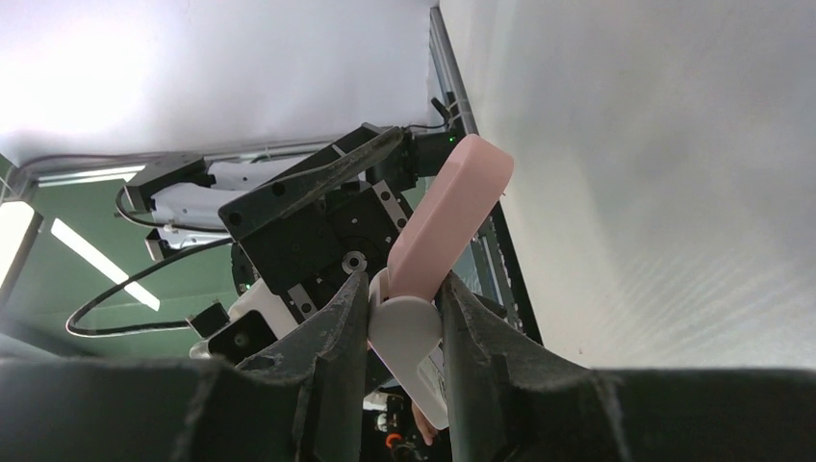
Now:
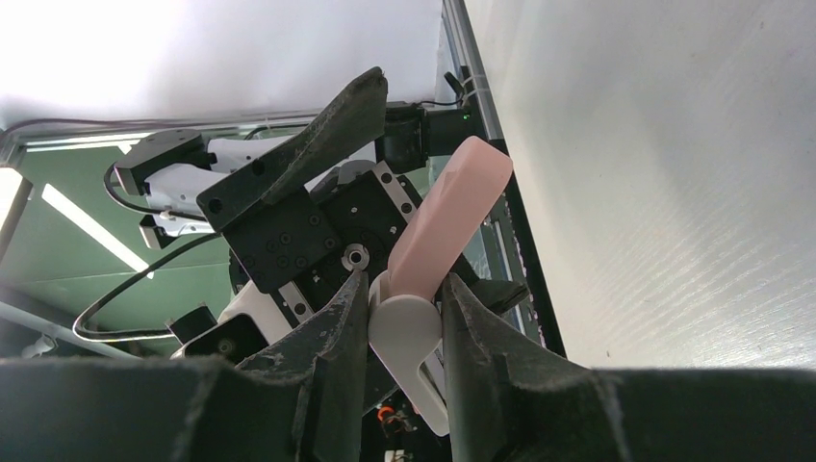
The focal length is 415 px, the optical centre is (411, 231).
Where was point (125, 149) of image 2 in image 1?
[130, 179]
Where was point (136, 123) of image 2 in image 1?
[141, 156]
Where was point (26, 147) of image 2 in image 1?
[38, 182]
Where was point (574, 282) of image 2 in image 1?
[551, 289]
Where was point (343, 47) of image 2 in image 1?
[337, 78]
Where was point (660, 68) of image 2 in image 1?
[602, 90]
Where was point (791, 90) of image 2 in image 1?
[693, 106]
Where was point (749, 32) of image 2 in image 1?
[660, 58]
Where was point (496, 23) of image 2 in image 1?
[474, 52]
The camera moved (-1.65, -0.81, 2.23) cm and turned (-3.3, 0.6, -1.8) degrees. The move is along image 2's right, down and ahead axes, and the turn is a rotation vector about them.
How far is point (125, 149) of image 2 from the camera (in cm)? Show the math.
Same point in image 1: (130, 179)
Lens distortion: small
Without the rotation = (130, 179) rotated by (3.3, -0.6, 1.8) degrees = (123, 145)
Shift in y = 145 - 149 = -4 px, too small to triangulate
Estimated depth: about 92.6 cm
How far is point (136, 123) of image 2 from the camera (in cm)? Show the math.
Same point in image 1: (141, 156)
Lens distortion: small
Without the rotation = (141, 156) rotated by (3.3, -0.6, 1.8) degrees = (134, 122)
Shift in x = 134 - 136 = -2 px, too small to triangulate
Estimated depth: about 88.0 cm
